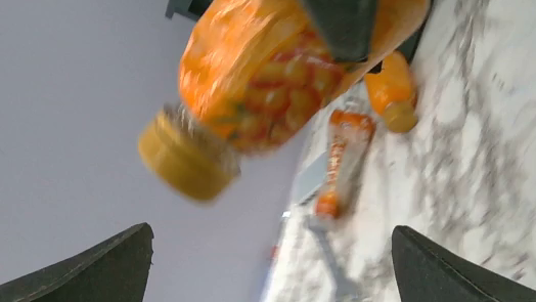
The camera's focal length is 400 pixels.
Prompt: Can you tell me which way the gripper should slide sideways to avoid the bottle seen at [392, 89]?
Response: left

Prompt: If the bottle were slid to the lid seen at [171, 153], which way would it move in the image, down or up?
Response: down

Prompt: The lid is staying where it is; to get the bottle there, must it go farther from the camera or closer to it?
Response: closer

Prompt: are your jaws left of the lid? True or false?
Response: false

